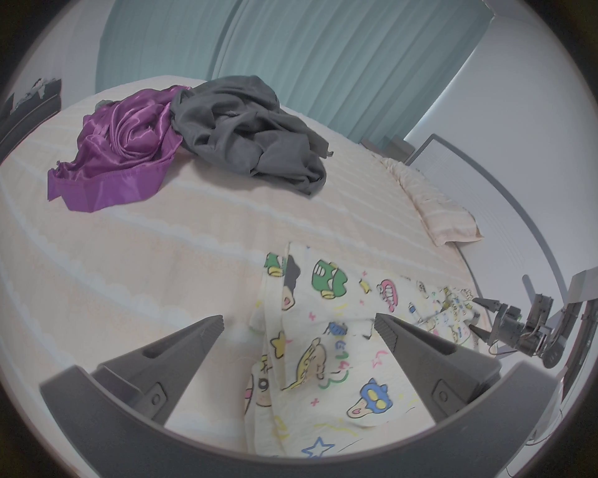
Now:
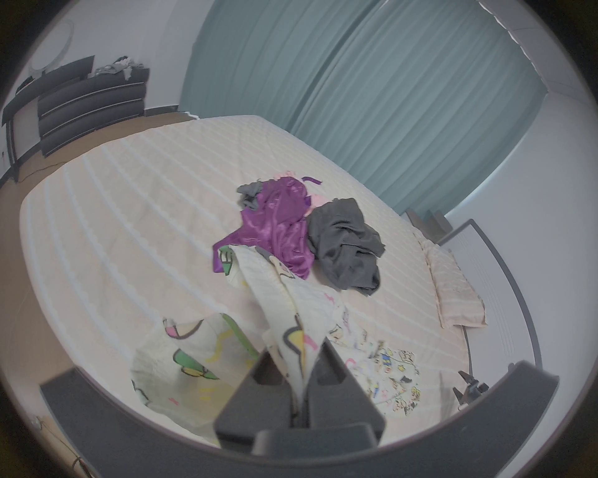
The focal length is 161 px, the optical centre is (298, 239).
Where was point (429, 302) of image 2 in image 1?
[411, 216]
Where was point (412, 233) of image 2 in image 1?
[371, 155]
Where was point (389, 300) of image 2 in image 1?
[354, 208]
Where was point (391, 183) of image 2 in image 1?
[336, 112]
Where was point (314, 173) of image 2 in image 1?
hidden
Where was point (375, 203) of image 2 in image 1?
[318, 127]
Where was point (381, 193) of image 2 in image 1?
[328, 125]
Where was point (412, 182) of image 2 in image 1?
[360, 108]
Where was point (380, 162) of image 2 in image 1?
[318, 92]
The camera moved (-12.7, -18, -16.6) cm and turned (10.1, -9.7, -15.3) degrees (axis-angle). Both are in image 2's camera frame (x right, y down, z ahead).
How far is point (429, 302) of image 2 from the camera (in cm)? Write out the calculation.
In image 1: (411, 216)
Lens distortion: too large to triangulate
Depth ≈ 62.0 cm
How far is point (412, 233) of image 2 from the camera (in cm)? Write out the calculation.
In image 1: (371, 155)
Lens distortion: too large to triangulate
Depth ≈ 107.5 cm
